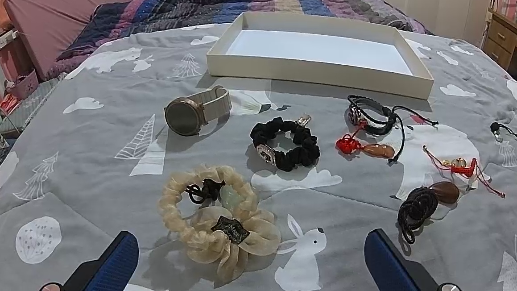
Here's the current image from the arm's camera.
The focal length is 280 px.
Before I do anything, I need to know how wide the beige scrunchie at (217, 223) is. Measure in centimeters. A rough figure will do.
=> 6cm
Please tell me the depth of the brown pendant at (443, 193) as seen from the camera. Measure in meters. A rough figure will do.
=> 0.21m
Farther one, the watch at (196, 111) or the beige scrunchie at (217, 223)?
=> the watch
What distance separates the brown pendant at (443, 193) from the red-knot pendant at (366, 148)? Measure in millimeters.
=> 94mm
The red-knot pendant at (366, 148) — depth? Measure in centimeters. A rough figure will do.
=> 26cm
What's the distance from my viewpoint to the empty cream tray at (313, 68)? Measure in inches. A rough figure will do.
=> 14in
